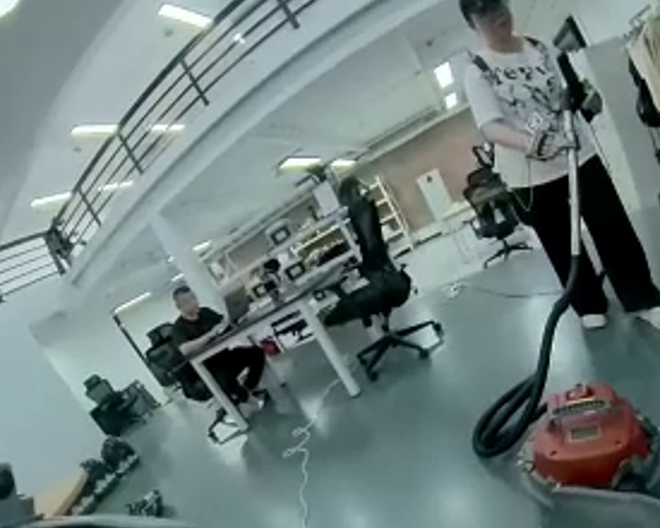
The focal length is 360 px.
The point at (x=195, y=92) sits 433.5 centimetres from the camera.
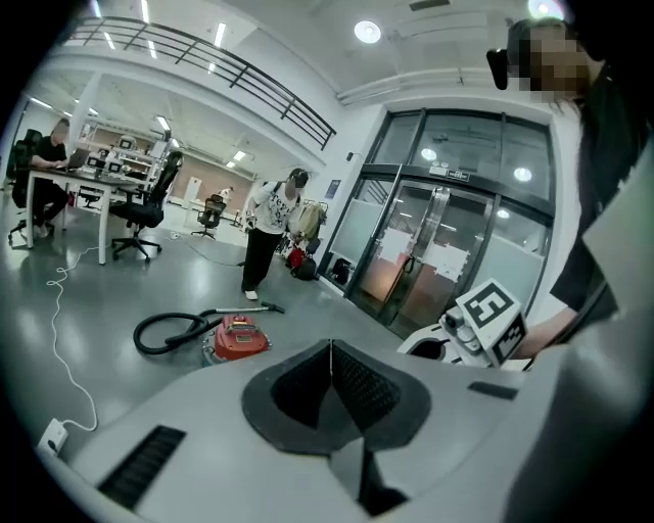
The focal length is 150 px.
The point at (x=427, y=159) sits 241.6 centimetres from the camera.
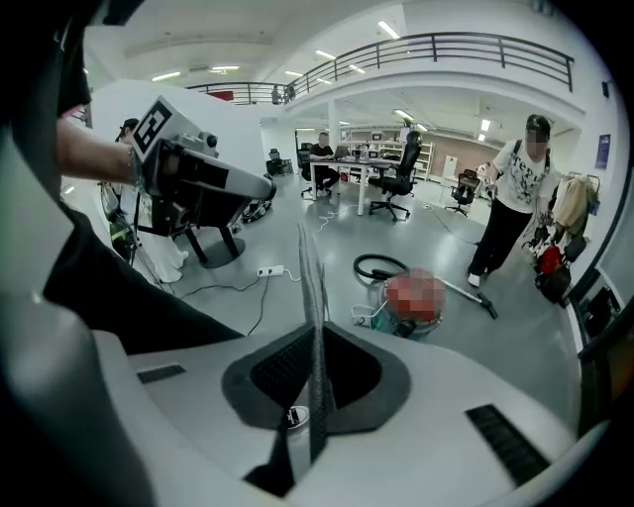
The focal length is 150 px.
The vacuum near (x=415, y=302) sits 52.1 centimetres from the camera.
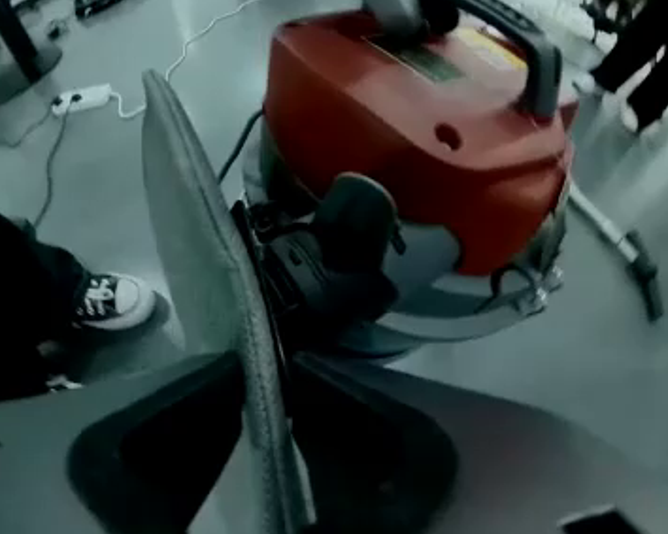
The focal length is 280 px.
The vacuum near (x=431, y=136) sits 11.5 centimetres from the camera.
